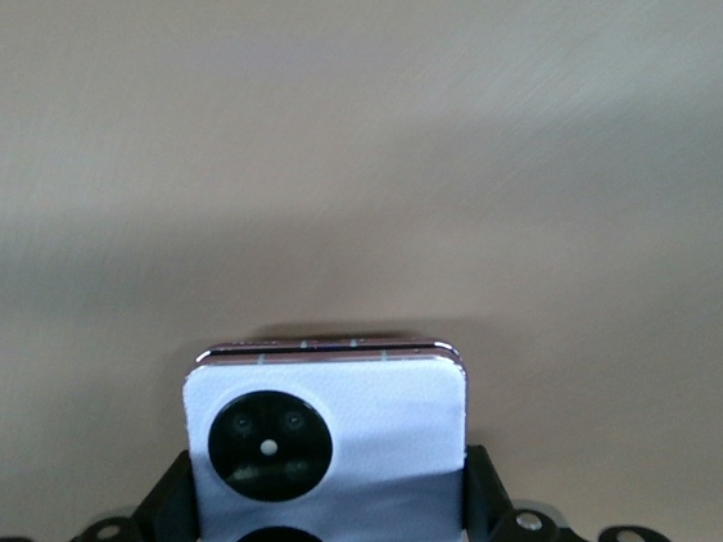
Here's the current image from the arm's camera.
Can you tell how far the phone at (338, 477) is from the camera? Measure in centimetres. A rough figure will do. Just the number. 13
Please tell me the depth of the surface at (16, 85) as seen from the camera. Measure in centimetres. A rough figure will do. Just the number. 14
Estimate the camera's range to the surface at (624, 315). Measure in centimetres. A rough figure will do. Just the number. 15
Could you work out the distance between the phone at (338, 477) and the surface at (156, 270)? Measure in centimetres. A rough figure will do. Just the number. 8
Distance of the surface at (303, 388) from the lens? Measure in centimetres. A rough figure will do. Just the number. 13
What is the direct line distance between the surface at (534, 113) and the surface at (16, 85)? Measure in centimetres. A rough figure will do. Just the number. 14
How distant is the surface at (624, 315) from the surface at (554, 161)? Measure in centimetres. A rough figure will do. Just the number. 5
